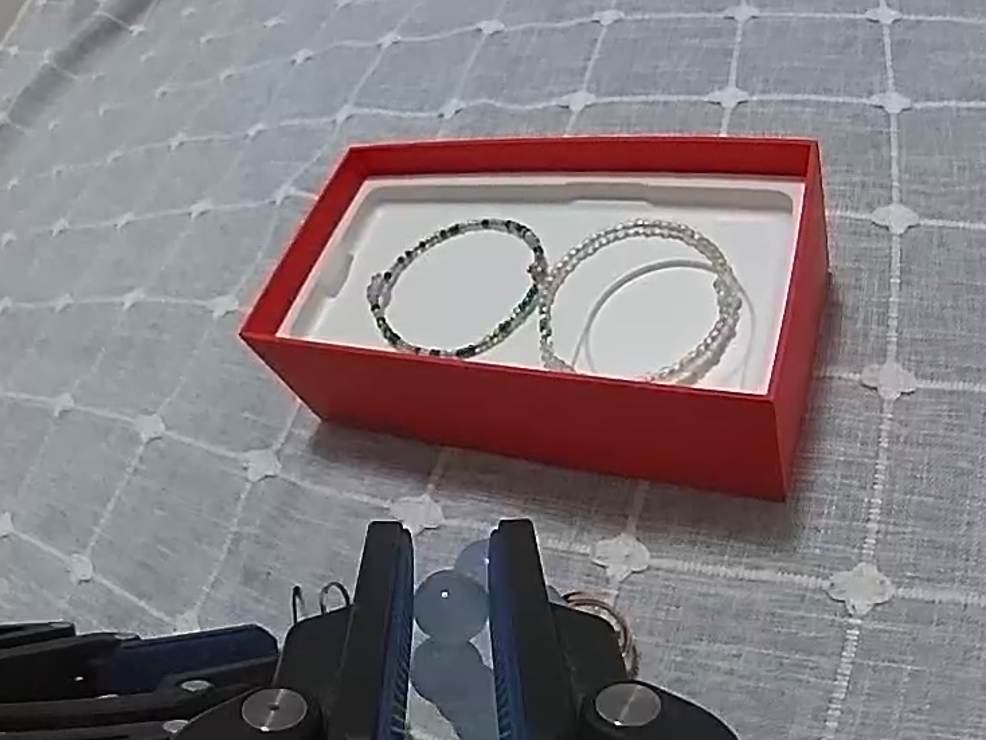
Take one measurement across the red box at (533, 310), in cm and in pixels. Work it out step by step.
True size ≈ 11.2 cm
Endpoints: (511, 456), (560, 139)
Apparent size = √((560 - 511)² + (456 - 139)²) = 321 px
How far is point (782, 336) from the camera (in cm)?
20.2
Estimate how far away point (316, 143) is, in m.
0.45
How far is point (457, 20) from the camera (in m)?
0.48
